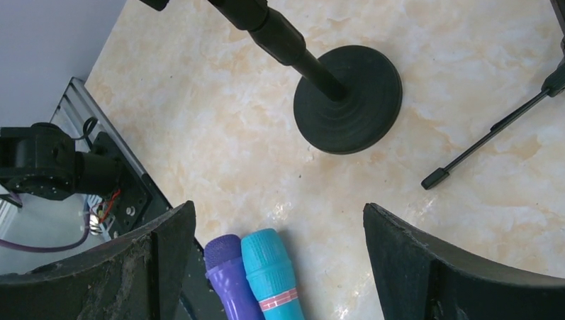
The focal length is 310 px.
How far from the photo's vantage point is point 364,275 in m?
0.270

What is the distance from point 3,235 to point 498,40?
95.6 centimetres

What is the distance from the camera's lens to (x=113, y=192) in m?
0.473

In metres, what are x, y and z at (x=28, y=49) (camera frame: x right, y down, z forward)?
(-0.480, -0.209, 0.585)

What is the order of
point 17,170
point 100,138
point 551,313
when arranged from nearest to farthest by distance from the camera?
point 551,313 → point 17,170 → point 100,138

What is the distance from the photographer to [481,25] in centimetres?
25.7

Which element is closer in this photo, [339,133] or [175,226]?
[175,226]

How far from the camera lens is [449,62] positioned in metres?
0.265

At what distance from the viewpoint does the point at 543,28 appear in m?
0.233

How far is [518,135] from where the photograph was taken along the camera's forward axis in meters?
0.229

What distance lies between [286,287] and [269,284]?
1.5cm

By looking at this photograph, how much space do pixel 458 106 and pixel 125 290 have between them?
270 millimetres

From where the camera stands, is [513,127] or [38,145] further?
[38,145]

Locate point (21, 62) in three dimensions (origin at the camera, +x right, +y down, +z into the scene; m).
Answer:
(-0.497, -0.185, 0.589)

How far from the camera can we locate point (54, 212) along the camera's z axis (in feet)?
1.927

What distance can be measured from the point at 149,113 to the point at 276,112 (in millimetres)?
246

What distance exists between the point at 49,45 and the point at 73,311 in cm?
72.6

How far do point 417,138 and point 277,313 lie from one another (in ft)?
0.650

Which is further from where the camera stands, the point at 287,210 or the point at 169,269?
the point at 287,210

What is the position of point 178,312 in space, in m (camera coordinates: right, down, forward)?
(-0.127, 0.187, 0.372)

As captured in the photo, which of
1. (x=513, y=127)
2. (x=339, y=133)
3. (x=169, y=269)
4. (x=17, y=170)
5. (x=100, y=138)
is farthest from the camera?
(x=100, y=138)

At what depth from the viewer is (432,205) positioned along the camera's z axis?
25.2 centimetres

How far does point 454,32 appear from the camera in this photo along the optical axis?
10.54 inches
